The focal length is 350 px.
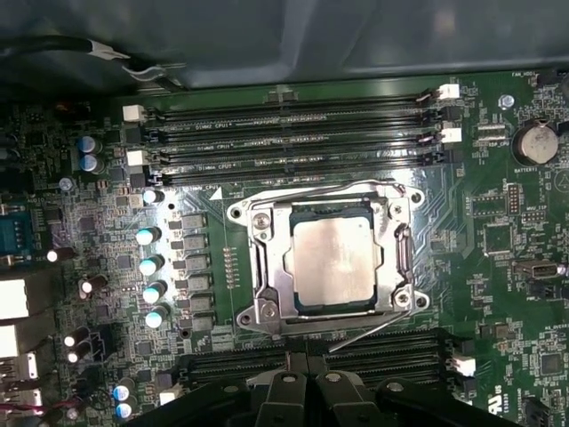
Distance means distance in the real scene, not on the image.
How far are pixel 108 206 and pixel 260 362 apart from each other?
0.371 feet

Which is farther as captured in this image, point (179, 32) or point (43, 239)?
point (43, 239)

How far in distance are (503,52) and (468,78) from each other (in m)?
0.02

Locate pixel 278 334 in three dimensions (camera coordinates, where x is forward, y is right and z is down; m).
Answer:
(0.187, -0.003, 0.062)

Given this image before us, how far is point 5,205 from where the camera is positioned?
0.563 ft

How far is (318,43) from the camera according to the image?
14.1cm

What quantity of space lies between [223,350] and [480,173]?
168 millimetres

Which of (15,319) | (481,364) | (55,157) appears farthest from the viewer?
(481,364)

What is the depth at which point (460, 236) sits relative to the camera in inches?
7.51

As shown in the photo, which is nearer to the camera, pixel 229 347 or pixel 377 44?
pixel 377 44

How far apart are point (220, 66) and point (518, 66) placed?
15.6 cm

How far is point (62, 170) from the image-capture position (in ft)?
0.58

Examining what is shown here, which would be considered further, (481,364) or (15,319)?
(481,364)

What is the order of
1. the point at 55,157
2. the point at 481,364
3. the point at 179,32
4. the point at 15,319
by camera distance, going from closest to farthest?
the point at 179,32 < the point at 15,319 < the point at 55,157 < the point at 481,364

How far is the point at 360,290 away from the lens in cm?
18.1

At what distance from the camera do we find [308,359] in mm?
139

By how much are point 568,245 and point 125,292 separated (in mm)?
244

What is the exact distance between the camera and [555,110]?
189 mm

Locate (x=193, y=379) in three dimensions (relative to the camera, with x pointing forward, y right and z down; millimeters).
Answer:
(177, -46, 82)

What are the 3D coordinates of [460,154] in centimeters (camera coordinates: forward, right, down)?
(16.9, 8.5, -3.1)

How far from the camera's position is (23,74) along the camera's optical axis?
140mm

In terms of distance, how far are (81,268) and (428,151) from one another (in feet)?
0.62

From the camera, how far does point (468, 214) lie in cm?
19.0
